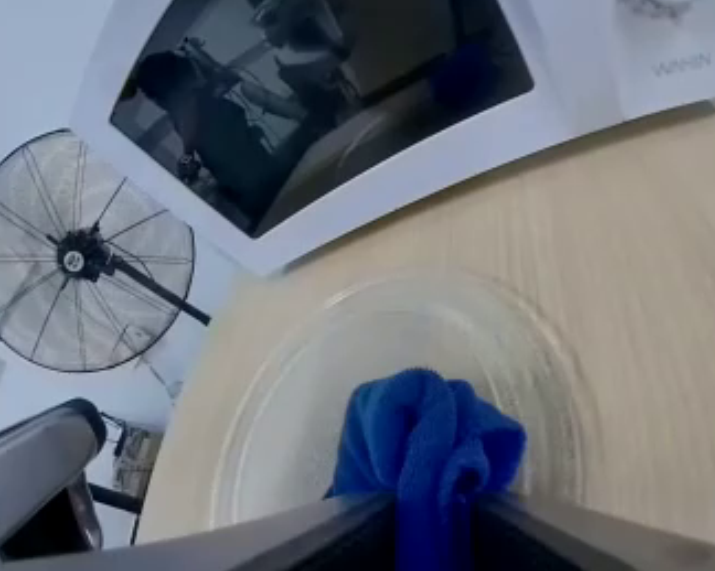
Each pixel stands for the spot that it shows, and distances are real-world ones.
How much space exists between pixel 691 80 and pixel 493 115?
11.9cm

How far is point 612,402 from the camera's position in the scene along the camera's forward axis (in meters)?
0.095

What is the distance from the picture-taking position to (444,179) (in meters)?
0.226

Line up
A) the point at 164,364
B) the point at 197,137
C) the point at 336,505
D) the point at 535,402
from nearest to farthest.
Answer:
the point at 336,505
the point at 535,402
the point at 197,137
the point at 164,364

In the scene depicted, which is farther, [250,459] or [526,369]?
[250,459]

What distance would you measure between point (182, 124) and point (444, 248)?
0.709ft

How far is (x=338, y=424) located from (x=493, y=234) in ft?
0.479

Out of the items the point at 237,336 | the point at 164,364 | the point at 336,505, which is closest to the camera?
the point at 336,505

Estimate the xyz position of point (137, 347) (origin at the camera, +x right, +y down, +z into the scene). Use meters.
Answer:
(-1.644, 0.406, 2.349)

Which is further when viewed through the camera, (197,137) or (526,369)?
(197,137)

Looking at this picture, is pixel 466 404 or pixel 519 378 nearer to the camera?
pixel 466 404

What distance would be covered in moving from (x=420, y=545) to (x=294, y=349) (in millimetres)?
199

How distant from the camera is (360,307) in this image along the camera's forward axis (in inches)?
9.36

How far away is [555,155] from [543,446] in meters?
0.192

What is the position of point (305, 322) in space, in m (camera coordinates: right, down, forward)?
(-0.043, 0.030, 0.280)

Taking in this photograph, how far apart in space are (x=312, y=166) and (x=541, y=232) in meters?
0.168

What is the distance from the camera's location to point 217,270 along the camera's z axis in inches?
70.74

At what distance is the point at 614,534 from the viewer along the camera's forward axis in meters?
0.050

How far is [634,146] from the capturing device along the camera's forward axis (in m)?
0.157

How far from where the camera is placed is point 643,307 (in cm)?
10.6

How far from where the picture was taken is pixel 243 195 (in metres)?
0.289

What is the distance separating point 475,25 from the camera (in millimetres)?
150

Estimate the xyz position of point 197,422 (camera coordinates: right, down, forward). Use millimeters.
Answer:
(-173, 137, 331)
